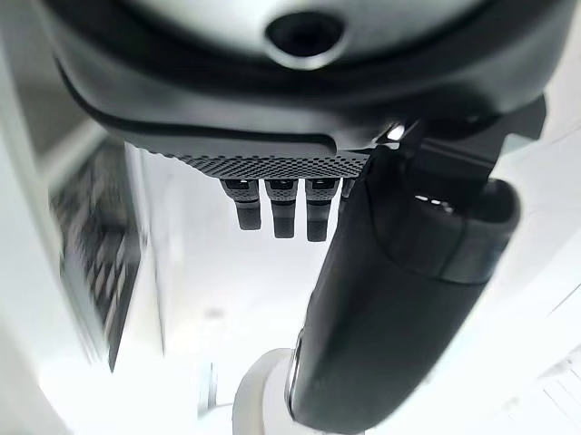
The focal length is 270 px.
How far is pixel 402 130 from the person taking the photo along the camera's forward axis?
55 mm

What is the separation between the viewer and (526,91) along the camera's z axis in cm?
4.7

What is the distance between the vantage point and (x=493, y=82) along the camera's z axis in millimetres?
46

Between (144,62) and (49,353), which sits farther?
(49,353)

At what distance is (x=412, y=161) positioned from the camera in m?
0.05

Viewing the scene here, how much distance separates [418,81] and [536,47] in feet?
0.06

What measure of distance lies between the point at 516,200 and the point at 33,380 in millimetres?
299

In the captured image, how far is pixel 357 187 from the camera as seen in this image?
6.1cm

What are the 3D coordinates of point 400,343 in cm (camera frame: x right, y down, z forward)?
(2.2, 2.5, 6.1)

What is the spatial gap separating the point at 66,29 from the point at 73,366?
11.62 inches

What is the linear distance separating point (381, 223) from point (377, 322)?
0.02 m

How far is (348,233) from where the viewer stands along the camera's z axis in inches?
2.37

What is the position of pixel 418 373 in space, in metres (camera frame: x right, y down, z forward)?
(0.027, 0.034, 0.066)

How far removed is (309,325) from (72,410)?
0.30 meters

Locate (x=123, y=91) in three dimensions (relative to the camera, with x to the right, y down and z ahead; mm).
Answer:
(-33, -25, 50)

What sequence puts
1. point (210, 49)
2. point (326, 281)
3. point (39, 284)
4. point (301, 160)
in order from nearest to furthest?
point (210, 49) → point (326, 281) → point (301, 160) → point (39, 284)

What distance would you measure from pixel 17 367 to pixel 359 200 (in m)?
0.26

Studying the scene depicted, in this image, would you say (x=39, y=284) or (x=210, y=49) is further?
(x=39, y=284)

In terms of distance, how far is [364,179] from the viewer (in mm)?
60

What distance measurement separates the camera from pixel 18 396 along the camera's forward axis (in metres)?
0.20

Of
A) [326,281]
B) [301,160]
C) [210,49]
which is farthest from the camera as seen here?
[301,160]

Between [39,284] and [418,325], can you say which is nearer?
[418,325]

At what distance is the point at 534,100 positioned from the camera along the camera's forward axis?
0.162ft
